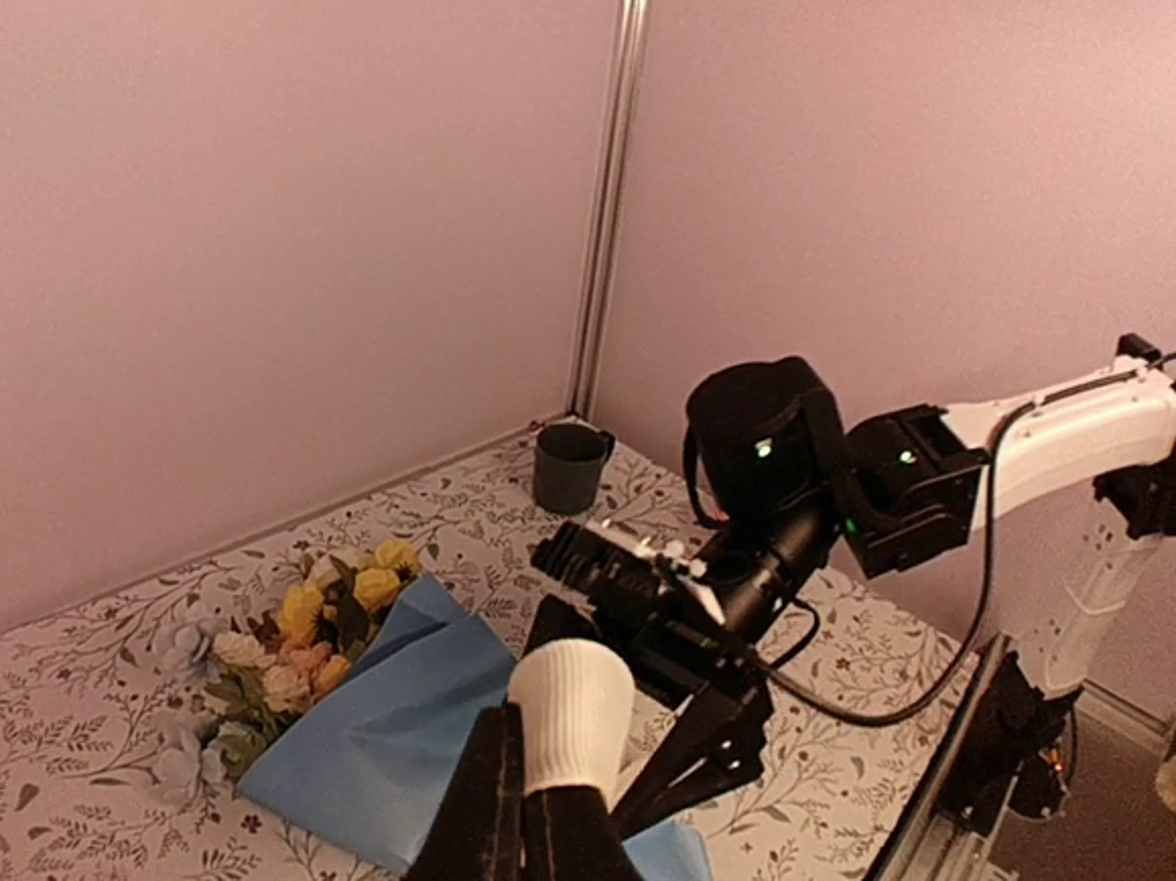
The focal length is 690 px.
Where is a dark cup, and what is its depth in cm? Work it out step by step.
Position in the image: (573, 453)
Edges: (552, 512), (581, 425)
Apparent span = √((581 − 552)² + (512 − 425)²) = 92 px
Actual span ≈ 11.9 cm
Distance from the camera = focal length × actual span ÷ apparent span = 690 × 11.9 ÷ 92 = 89.2 cm
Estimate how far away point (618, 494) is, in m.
0.921
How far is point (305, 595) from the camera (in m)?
0.574
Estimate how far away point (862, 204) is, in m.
0.723
